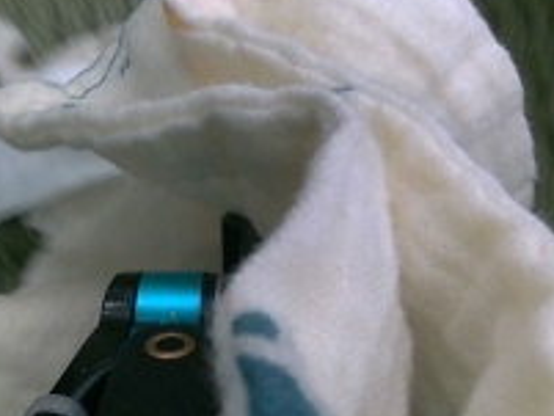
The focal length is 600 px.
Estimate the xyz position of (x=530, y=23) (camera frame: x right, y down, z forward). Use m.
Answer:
(0.077, -0.056, 0.185)

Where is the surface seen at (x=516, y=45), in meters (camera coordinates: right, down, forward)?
(0.072, -0.049, 0.181)

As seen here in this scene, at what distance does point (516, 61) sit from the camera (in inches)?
7.06

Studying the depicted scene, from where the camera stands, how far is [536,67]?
18.0 cm

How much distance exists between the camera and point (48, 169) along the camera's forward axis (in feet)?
0.505

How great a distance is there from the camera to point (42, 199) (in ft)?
0.489

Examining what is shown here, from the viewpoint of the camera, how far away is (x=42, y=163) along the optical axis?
0.155 m

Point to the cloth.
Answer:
[365,183]

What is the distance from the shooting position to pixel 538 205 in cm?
16.5

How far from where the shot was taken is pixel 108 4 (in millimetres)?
174

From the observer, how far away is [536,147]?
0.561ft
